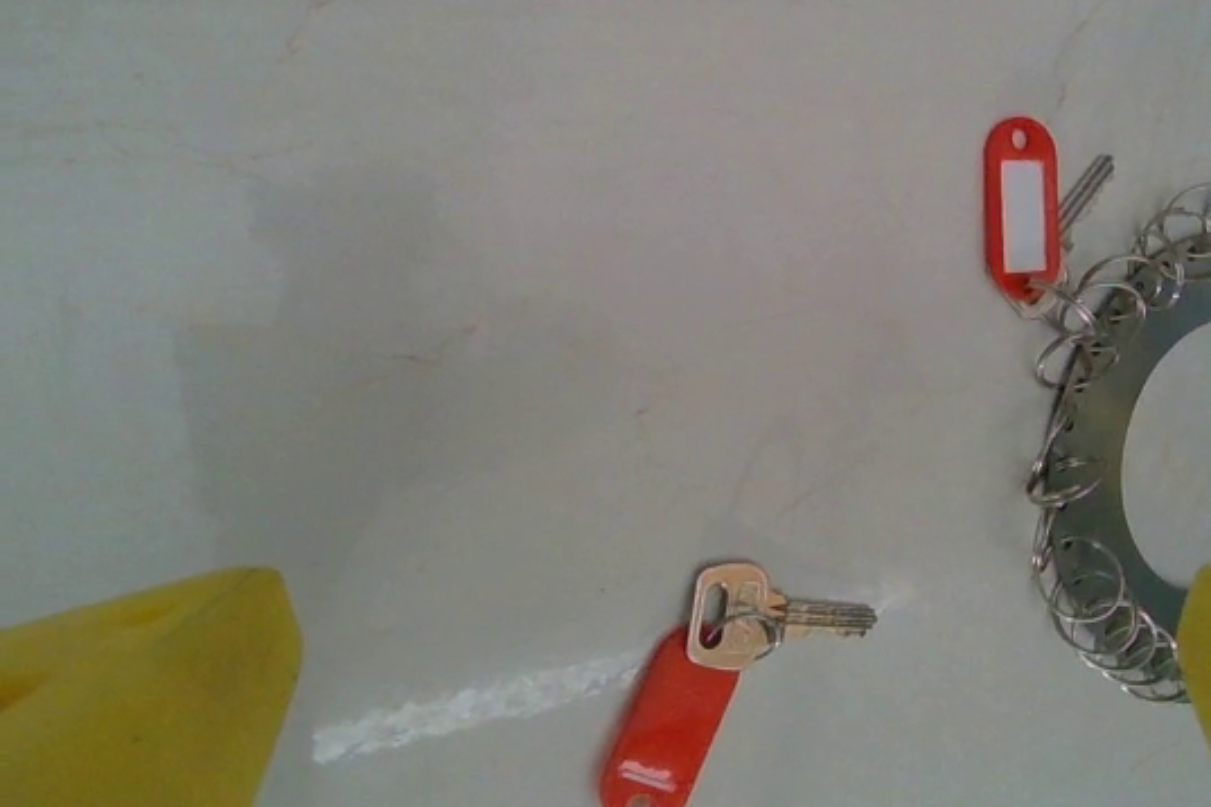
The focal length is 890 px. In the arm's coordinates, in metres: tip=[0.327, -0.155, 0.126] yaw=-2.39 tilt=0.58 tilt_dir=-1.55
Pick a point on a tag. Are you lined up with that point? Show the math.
Tag: at (679, 704)
Going straight down, the gripper lands at: (537, 430)
Gap right in the image ≈ 0.031 m
Gap up in the image ≈ -0.067 m
Image right, in the arm's axes = (cos(yaw), sin(yaw)) = (cos(-2.39), sin(-2.39)) = (-0.731, -0.683)
Image up, in the arm's axes = (-sin(yaw), cos(yaw)) = (0.683, -0.731)
Move = gap right · image right + gap up · image up = 0.031 · (-0.731, -0.683) + (-0.067) · (0.683, -0.731) = (-0.068, 0.028) m
Goal = tip + move = (0.327, -0.155) + (-0.068, 0.028) = (0.259, -0.127) m
Length of the move = √((-0.068)² + 0.028²) = 0.074 m
Lined up (within 0.02 m)? 0.074 ≥ 0.02, so no
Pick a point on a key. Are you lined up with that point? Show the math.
Key: at (745, 618)
Going straight down, the gripper lands at: (537, 430)
Gap right in the image ≈ 0.048 m
Gap up in the image ≈ -0.050 m
Image right, in the arm's axes = (cos(yaw), sin(yaw)) = (cos(-2.39), sin(-2.39)) = (-0.731, -0.683)
Image up, in the arm's axes = (-sin(yaw), cos(yaw)) = (0.683, -0.731)
Move = gap right · image right + gap up · image up = 0.048 · (-0.731, -0.683) + (-0.050) · (0.683, -0.731) = (-0.069, 0.004) m
Goal = tip + move = (0.327, -0.155) + (-0.069, 0.004) = (0.258, -0.151) m
Length of the move = √((-0.069)² + 0.004²) = 0.069 m
Lined up (within 0.02 m)? 0.069 ≥ 0.02, so no
